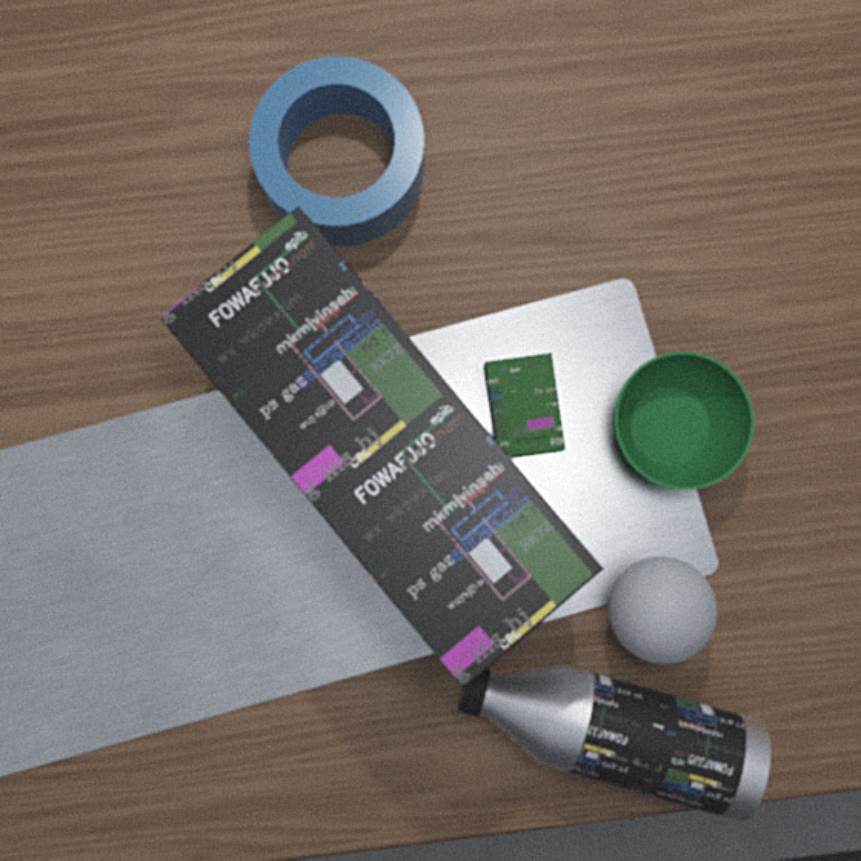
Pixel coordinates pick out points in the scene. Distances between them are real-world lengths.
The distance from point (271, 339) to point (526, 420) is 195 mm.
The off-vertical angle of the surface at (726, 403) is 26°.
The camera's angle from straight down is 5°.
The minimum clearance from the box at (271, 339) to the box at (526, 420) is 6 mm.
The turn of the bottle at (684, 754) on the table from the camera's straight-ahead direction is 74°.
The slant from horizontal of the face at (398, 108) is 0°.
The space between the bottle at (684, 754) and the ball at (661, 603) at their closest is 16 mm.
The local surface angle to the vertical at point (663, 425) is 90°.
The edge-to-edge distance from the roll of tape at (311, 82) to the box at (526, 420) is 114 mm.
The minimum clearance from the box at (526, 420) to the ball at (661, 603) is 84 mm.
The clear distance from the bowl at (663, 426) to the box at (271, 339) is 66 mm.
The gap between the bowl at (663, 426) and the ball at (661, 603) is 43 mm.
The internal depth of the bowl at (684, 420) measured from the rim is 39 mm.
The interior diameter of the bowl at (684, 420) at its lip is 84 mm.
